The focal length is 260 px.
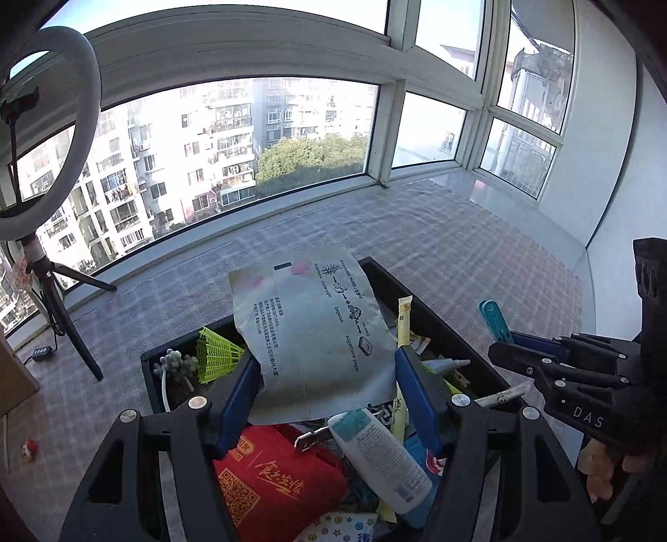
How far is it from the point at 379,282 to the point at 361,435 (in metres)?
0.235

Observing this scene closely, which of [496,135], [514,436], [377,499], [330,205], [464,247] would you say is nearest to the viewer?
[514,436]

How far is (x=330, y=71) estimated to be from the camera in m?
0.390

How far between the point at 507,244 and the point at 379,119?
48.7 centimetres

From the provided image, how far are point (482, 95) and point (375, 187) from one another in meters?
0.801

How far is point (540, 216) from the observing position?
0.824m

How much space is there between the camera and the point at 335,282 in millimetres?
124

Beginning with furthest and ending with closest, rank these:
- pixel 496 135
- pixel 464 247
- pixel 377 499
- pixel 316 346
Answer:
pixel 496 135 → pixel 464 247 → pixel 377 499 → pixel 316 346

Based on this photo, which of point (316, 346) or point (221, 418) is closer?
point (221, 418)

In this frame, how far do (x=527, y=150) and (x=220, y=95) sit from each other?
127.5 centimetres

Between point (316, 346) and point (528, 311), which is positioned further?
point (528, 311)

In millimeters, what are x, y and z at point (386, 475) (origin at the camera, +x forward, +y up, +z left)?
(158, -154, -45)

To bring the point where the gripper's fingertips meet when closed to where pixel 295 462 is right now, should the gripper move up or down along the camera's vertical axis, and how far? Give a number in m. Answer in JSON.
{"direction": "down", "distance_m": 0.099}

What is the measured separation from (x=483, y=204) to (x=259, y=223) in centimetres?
73.5

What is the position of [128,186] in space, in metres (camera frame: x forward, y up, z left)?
(0.321, 0.166, 0.352)

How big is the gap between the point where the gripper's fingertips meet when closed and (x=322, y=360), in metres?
0.028

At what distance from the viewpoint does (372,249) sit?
480mm

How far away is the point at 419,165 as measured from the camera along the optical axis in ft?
2.857

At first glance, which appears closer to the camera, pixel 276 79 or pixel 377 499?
pixel 377 499

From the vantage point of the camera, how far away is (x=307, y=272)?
128 millimetres

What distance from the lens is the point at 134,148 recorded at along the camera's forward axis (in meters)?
0.288

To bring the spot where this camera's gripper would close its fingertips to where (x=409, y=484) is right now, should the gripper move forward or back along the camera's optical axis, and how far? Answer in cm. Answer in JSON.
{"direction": "forward", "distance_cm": 2.3}

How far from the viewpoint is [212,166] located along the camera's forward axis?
1.377 ft

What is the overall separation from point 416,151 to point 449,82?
306 mm

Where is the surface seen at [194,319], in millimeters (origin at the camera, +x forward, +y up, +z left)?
(328, -55, 196)

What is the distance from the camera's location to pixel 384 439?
0.176 m

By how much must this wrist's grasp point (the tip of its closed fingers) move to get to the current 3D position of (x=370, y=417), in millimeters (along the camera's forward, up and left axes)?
(61, -79, -34)
